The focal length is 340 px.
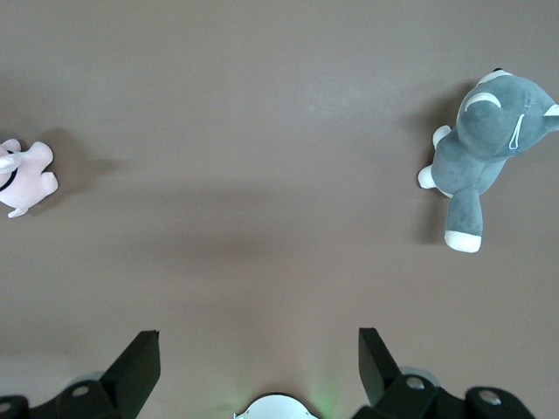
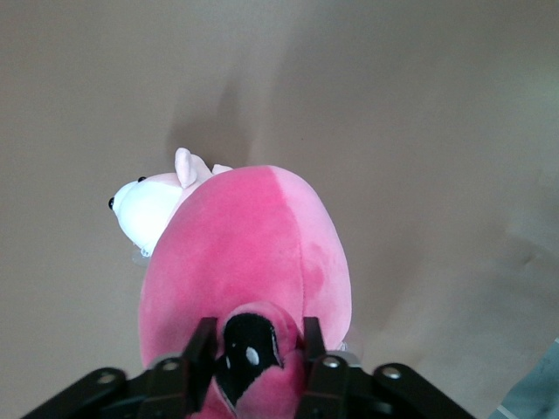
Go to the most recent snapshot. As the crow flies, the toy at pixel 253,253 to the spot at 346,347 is 559mm.
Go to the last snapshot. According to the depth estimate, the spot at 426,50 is 478mm from the camera.
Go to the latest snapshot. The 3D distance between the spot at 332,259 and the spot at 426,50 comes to 424mm.
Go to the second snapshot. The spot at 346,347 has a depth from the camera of 657mm.
